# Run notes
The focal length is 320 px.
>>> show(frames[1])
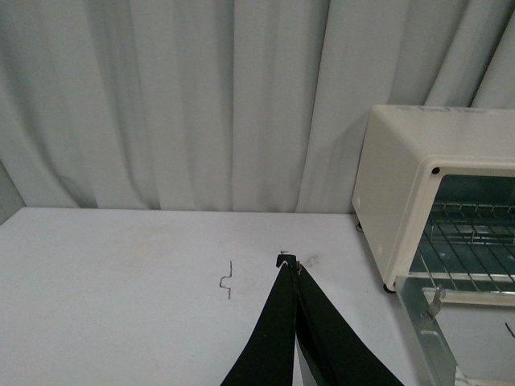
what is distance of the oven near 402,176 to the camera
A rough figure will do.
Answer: roughly 36 cm
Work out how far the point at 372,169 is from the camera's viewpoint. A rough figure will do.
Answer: roughly 46 cm
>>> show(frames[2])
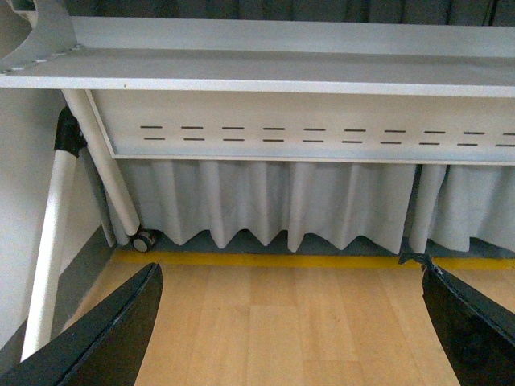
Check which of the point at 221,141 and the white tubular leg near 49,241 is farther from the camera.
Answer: the point at 221,141
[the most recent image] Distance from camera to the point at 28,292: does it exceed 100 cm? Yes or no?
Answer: no
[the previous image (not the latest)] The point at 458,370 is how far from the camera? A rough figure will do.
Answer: roughly 29 cm
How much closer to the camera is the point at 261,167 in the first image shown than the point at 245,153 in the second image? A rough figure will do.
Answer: 25 cm
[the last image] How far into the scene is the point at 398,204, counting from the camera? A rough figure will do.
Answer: roughly 82 cm
